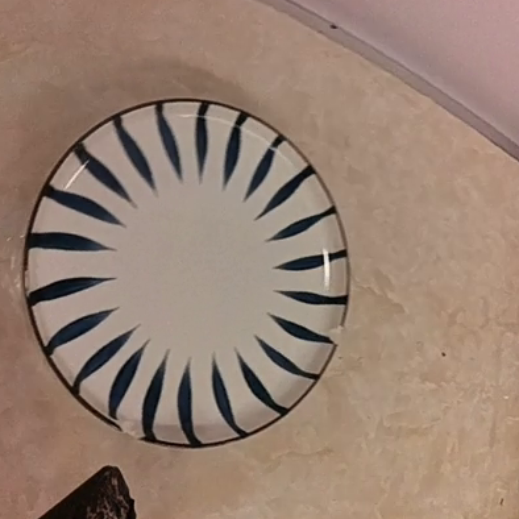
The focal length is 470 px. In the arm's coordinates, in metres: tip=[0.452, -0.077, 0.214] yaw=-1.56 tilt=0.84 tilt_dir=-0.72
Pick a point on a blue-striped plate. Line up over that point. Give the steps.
Blue-striped plate: pixel (186, 265)
Where the gripper would land: (135, 393)
Offset right in the image: about 0.032 m
Offset up in the image: about 0.073 m
Image right, in the arm's axes = (cos(yaw), sin(yaw)) = (cos(-1.56), sin(-1.56)) = (0.011, -1.000)
Image up, in the arm's axes = (-sin(yaw), cos(yaw)) = (1.000, 0.011)
Move = offset right * image right + offset up * image up = 0.032 * (0.011, -1.000) + 0.073 * (1.000, 0.011) = (0.073, -0.031) m
Goal = tip + move = (0.452, -0.077) + (0.073, -0.031) = (0.525, -0.108) m
Distance to move = sqrt(0.073^2 + (-0.031)^2) = 0.079 m
Lined up to begin with (within 0.02 m)? 0.079 >= 0.02, so no
